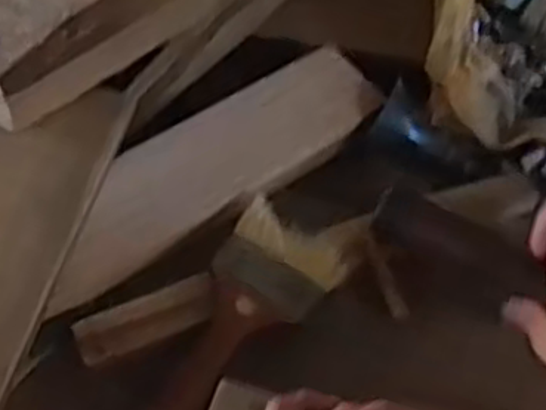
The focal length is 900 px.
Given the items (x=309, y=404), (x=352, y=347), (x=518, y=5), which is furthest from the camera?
(x=518, y=5)

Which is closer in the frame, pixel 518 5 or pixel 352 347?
pixel 352 347

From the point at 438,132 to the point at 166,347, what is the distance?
26.6 centimetres

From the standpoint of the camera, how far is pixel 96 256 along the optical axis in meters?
0.587

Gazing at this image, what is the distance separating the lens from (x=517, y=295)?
24.44 inches

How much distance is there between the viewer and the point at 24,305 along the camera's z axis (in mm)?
532

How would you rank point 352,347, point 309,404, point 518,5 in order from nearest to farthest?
point 309,404 → point 352,347 → point 518,5

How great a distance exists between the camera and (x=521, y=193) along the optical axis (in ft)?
2.227

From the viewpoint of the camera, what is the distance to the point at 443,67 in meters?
0.670

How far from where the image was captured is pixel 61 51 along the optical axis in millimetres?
566

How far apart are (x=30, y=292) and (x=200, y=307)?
0.113 metres

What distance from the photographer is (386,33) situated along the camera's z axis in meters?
0.782

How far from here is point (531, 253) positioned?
23.77 inches

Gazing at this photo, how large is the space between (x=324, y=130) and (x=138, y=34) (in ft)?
0.508

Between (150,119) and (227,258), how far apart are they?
14.0cm

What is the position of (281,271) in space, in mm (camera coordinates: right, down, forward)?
(4, 44, 607)

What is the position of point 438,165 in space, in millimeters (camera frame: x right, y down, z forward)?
(122, -31, 700)

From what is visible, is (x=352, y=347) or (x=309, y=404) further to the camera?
(x=352, y=347)

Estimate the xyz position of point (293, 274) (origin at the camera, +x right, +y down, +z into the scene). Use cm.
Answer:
(1.2, 4.5, 60.6)

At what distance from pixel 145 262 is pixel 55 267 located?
0.245ft

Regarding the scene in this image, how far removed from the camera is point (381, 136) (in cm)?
68.1

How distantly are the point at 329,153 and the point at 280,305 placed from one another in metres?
0.135
